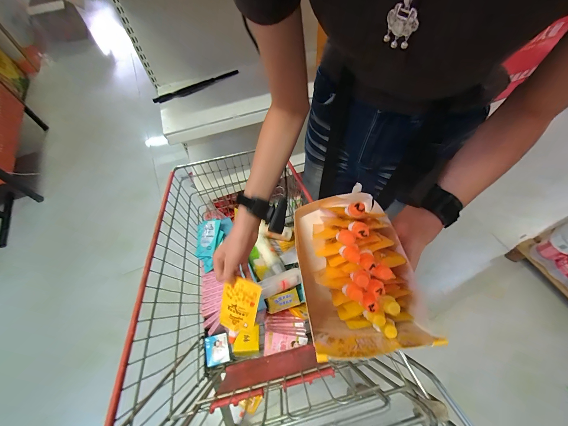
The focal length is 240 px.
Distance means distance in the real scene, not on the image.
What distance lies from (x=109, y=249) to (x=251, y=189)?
5.836 feet

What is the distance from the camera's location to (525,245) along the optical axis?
1.16 metres

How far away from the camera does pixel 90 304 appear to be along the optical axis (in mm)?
1583

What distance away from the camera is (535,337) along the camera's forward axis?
1058 mm

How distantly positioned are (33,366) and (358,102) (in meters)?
2.03

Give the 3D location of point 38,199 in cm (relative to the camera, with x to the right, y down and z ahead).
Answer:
(-173.0, -9.5, 172.0)

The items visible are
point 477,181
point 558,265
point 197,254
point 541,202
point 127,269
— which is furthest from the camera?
point 127,269

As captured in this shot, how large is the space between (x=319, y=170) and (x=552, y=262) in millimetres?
1213

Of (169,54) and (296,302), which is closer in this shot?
(296,302)

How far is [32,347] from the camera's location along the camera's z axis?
4.391 ft

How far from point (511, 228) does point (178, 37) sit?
184.5 centimetres

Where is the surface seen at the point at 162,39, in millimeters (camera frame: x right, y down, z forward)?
(-421, -604, 847)

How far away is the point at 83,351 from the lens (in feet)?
5.05

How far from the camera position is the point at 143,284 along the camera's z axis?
0.45 m

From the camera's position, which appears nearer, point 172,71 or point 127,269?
point 172,71

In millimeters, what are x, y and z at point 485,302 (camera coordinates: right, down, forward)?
(949, 422, 1153)

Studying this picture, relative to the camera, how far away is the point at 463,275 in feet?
4.16

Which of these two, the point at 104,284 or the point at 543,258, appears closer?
the point at 543,258

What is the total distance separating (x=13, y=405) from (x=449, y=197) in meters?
2.13

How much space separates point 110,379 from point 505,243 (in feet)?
8.37

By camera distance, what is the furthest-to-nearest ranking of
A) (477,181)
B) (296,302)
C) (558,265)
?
(558,265)
(296,302)
(477,181)

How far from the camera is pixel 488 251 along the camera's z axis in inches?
51.66

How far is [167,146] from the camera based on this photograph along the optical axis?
2426mm
